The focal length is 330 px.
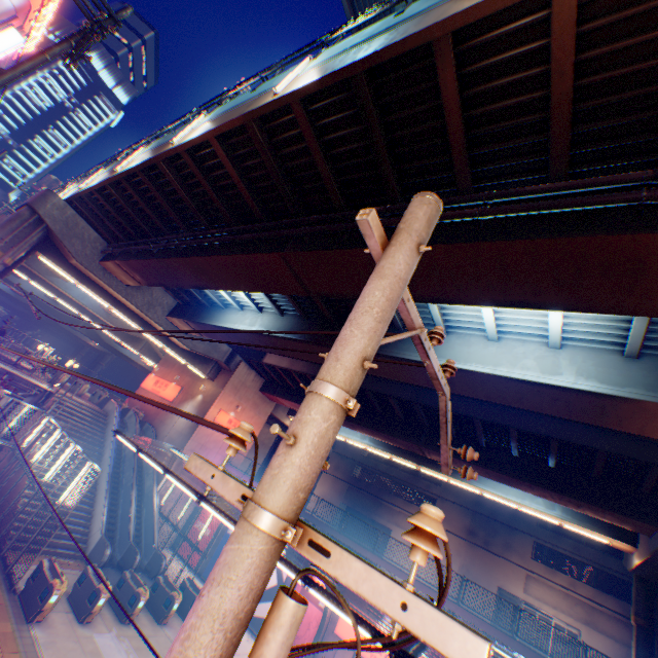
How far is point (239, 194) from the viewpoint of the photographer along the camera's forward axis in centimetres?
1189

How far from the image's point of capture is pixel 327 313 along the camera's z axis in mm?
15070

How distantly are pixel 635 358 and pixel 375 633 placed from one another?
948cm

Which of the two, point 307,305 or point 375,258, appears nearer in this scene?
point 375,258

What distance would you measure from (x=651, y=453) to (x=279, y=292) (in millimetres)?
16597

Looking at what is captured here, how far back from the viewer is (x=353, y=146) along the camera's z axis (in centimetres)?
824

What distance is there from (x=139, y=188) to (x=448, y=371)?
16569 millimetres

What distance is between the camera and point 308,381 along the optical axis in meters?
27.2

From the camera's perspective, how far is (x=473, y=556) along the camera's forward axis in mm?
33594

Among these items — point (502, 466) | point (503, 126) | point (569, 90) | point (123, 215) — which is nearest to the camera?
point (569, 90)

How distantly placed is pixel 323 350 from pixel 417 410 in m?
8.64

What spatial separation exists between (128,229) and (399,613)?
21204 mm

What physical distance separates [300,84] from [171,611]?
2234cm

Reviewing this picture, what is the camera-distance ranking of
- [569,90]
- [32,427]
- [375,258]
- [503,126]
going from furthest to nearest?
[32,427]
[503,126]
[569,90]
[375,258]

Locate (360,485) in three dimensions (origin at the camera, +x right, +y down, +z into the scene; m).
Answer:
(4.11, 20.55, 43.12)

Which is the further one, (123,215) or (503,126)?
(123,215)

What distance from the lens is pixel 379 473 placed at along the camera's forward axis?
4300 centimetres

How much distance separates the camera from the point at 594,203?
224 inches

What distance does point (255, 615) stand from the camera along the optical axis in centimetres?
2019

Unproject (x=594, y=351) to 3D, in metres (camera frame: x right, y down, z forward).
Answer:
(7.79, 0.65, 9.64)

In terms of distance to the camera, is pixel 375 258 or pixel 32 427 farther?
pixel 32 427

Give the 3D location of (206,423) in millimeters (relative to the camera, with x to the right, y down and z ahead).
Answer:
(-728, 557, 1948)

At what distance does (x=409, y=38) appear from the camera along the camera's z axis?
5840mm
